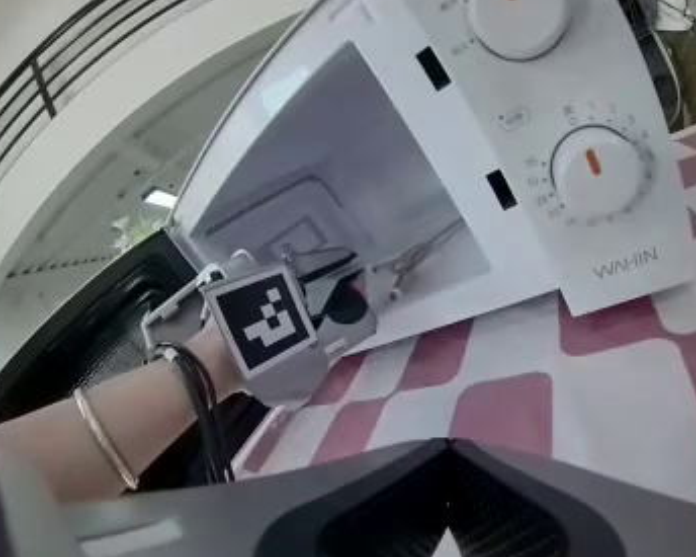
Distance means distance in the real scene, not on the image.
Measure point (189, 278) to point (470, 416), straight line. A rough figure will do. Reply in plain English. Around 32 cm, point to point.
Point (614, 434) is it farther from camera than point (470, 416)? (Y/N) N.
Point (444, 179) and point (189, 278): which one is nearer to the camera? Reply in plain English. Point (444, 179).
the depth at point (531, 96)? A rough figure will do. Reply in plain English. About 10 cm.
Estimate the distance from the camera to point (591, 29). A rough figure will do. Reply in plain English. Maybe 8 cm.
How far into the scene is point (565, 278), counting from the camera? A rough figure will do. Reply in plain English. It's about 14 cm away.
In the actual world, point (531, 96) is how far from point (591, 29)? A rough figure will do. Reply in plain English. Estimated: 4 cm.
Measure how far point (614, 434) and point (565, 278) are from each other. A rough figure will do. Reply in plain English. ~9 cm
